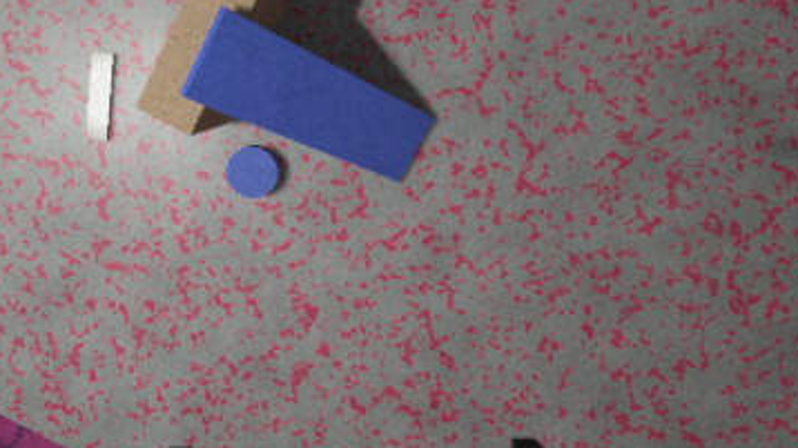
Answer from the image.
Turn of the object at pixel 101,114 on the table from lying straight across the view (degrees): 81
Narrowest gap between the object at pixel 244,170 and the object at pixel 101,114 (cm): 12
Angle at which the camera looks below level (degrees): 76
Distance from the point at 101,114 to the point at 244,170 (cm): 14
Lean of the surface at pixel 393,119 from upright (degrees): 53
